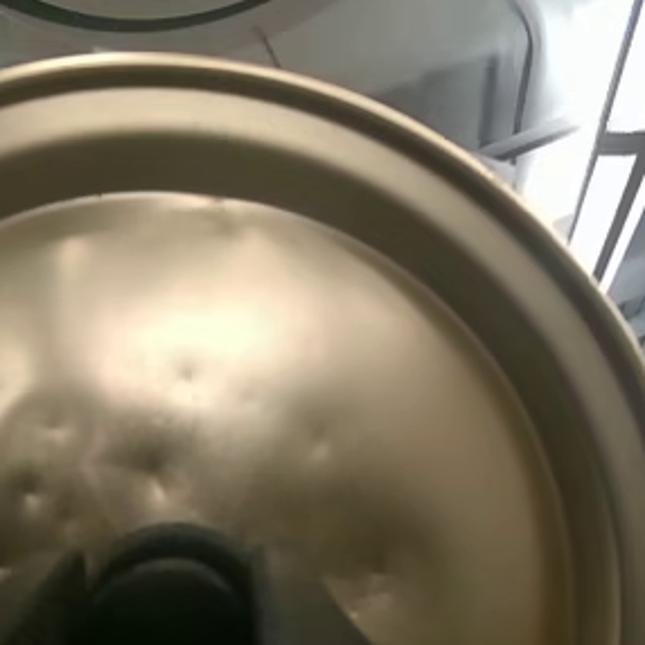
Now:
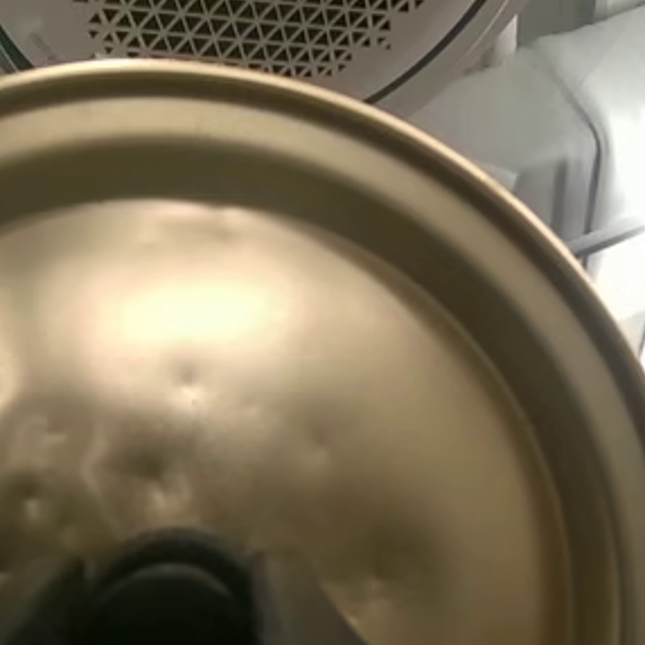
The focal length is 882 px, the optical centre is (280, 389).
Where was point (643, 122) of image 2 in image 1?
[576, 18]
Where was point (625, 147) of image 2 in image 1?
[557, 44]
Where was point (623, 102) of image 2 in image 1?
out of view
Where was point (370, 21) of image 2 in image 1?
out of view
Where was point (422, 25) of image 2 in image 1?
out of view
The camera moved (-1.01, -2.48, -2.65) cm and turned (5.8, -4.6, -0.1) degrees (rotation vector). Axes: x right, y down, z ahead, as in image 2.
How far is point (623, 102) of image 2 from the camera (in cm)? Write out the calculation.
Match in image 1: out of view, so can't triangulate
Depth ≈ 199.2 cm
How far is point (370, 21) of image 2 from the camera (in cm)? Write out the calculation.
Match in image 1: out of view, so can't triangulate
Depth ≈ 127.6 cm
